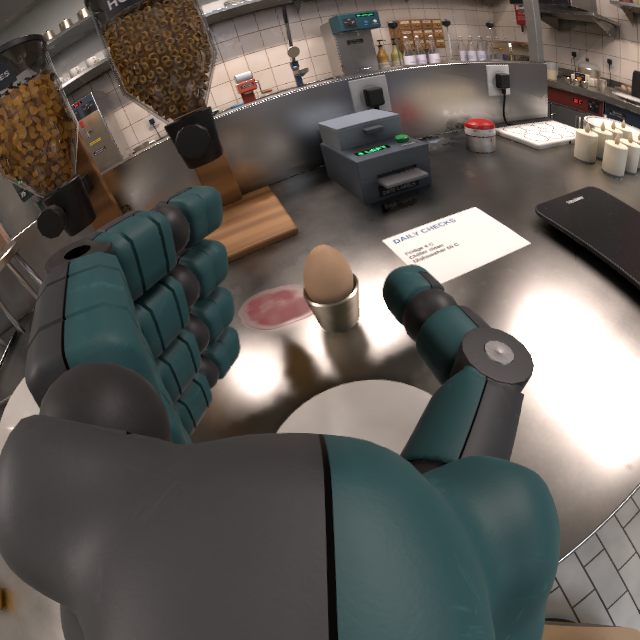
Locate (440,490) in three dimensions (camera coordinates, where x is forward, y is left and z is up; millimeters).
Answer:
(45, -19, -27)

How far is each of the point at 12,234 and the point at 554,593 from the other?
3718mm

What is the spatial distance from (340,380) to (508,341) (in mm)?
161

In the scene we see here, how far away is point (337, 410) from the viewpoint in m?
0.230

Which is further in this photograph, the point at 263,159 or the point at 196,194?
the point at 263,159

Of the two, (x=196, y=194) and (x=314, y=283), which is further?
(x=314, y=283)

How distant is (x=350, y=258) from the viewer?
0.374 meters

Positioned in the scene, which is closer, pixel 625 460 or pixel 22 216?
pixel 625 460

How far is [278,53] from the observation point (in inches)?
68.89

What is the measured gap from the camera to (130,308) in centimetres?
6.9

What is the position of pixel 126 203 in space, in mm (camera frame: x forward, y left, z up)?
(530, 373, 225)

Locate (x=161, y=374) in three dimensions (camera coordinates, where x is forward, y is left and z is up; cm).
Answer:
(12.4, 6.6, -2.3)

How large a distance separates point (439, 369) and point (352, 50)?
7.792 feet

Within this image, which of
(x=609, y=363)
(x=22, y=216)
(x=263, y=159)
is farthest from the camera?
(x=22, y=216)

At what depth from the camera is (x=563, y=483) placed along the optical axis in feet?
0.509

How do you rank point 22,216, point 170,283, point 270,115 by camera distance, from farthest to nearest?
point 22,216
point 270,115
point 170,283

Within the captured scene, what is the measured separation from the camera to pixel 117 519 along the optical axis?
26 mm

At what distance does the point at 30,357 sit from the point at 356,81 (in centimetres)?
67.8

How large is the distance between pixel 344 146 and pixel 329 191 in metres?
0.090

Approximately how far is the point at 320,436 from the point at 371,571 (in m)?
0.023

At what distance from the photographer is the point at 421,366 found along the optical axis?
252 mm

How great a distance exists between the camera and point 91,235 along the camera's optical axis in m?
0.092

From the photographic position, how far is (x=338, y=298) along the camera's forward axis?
270mm
